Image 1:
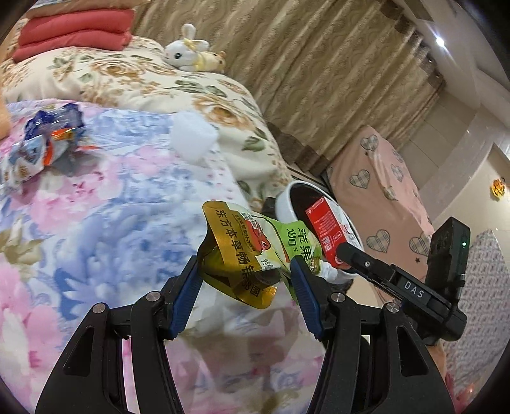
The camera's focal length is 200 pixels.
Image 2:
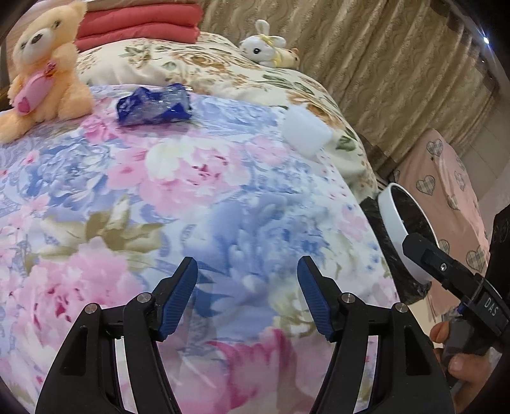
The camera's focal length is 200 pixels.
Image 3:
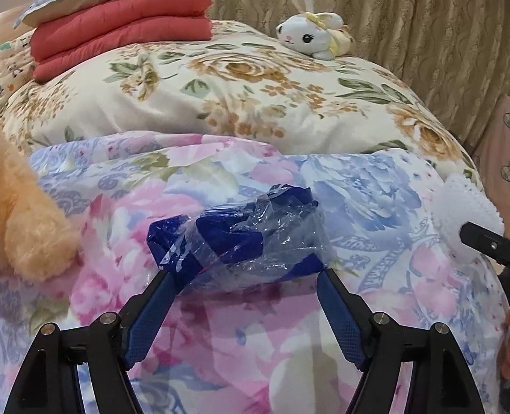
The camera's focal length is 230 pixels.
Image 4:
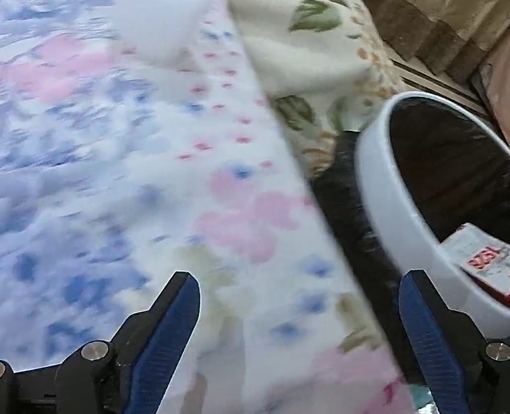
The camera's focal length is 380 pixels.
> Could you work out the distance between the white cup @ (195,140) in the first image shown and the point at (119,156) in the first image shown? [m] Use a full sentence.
The vector from the white cup @ (195,140) in the first image shown to the point at (119,156) in the first image shown has a length of 0.109m.
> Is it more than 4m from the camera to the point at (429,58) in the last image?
No
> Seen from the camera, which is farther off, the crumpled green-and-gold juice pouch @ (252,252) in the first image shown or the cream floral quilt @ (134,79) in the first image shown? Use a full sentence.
Of the pair the crumpled green-and-gold juice pouch @ (252,252) in the first image shown and the cream floral quilt @ (134,79) in the first image shown, the one farther out is the cream floral quilt.
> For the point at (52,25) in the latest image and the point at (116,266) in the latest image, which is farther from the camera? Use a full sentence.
Ranking the point at (52,25) in the latest image and the point at (116,266) in the latest image by depth, the farther comes out as the point at (52,25) in the latest image.
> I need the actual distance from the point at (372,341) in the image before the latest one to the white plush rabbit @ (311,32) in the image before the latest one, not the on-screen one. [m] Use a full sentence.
From the point at (372,341) in the image before the latest one to the white plush rabbit @ (311,32) in the image before the latest one it is 0.646m.
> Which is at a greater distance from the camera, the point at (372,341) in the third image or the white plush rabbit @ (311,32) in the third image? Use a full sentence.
Of the point at (372,341) in the third image and the white plush rabbit @ (311,32) in the third image, the one farther from the camera is the white plush rabbit @ (311,32) in the third image.
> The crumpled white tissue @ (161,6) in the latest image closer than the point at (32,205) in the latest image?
No
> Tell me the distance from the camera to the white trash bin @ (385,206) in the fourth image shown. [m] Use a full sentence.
Seen from the camera, the white trash bin @ (385,206) in the fourth image shown lies at a depth of 0.201m.
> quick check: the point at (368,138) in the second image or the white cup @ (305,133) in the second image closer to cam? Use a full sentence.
Of the white cup @ (305,133) in the second image and the point at (368,138) in the second image, the one nearer the lens is the white cup @ (305,133) in the second image.
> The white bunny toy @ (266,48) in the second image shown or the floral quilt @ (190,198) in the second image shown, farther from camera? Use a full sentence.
Between the white bunny toy @ (266,48) in the second image shown and the floral quilt @ (190,198) in the second image shown, the more distant from the lens is the white bunny toy.
